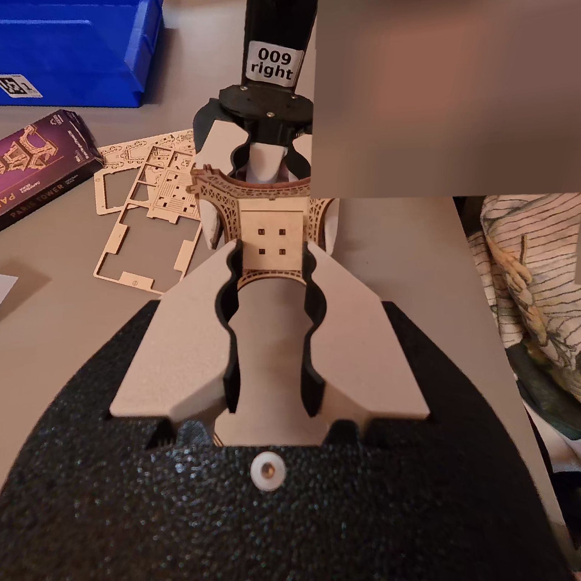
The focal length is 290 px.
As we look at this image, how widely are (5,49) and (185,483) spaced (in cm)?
43.1

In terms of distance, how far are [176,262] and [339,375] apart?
256 mm

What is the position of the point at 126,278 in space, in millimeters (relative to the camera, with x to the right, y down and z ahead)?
(-168, -13, 282)

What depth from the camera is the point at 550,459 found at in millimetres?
356

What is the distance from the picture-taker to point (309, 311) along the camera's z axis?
11.0 centimetres

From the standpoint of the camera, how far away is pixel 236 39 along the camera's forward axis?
0.37 metres

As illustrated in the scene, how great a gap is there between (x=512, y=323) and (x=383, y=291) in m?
0.14

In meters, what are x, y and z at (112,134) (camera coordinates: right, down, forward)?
(-0.218, -0.192, 0.325)

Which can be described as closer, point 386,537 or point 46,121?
point 386,537

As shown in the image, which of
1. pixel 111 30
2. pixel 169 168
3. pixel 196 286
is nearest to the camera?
pixel 196 286

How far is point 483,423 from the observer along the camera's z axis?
0.07 metres

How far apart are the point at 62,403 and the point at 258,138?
202 millimetres

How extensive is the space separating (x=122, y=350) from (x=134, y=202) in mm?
281

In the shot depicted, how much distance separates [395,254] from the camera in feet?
1.01

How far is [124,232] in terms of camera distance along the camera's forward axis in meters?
0.29

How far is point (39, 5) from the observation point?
0.37m

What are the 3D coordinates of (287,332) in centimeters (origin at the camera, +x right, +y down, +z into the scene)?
(-0.4, 3.9, 28.1)

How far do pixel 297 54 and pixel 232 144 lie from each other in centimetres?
9.2

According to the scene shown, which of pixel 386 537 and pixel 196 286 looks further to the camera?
pixel 196 286

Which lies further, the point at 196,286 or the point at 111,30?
the point at 111,30

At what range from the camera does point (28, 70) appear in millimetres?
276

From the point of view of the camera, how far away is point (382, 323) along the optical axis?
3.54 inches

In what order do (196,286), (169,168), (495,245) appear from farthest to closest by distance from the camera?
1. (169,168)
2. (495,245)
3. (196,286)
